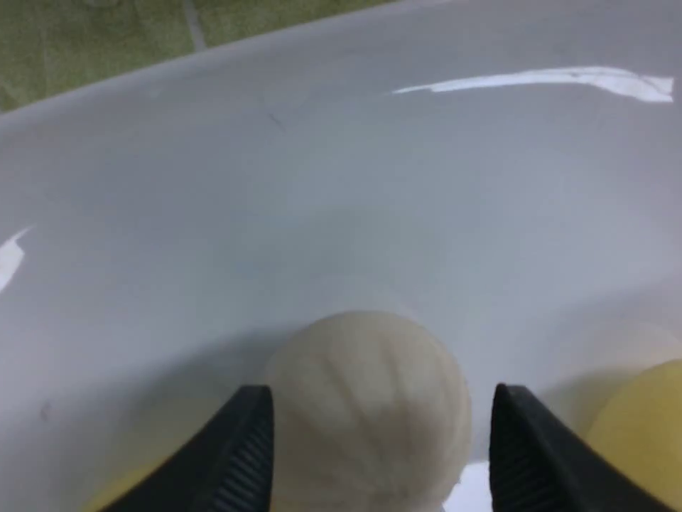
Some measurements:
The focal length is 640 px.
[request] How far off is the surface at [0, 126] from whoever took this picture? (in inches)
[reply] That's 5.7 in.
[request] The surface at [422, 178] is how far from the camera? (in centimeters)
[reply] Its depth is about 15.7 cm.
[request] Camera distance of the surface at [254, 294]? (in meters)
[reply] 0.156 m or so.
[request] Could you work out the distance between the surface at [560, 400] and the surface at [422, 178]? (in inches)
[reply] Just about 2.8 in.
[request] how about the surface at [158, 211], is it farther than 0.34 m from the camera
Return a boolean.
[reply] false
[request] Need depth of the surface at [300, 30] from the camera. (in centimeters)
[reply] Roughly 14.8 cm.
